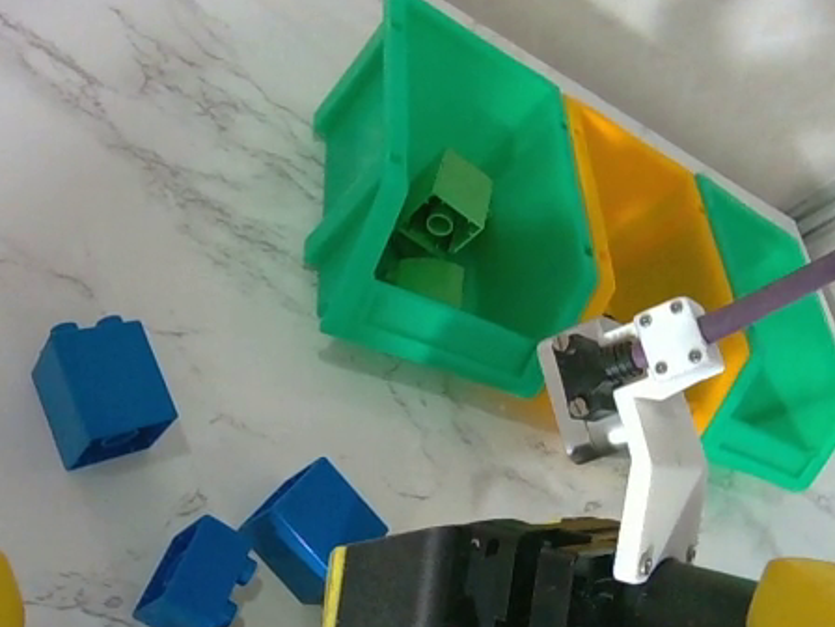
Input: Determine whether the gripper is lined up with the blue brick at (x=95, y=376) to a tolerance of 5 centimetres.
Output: no
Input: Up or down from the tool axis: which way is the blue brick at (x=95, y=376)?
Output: Move the gripper down.
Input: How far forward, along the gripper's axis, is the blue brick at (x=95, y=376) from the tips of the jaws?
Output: About 13.6 centimetres, forward only.
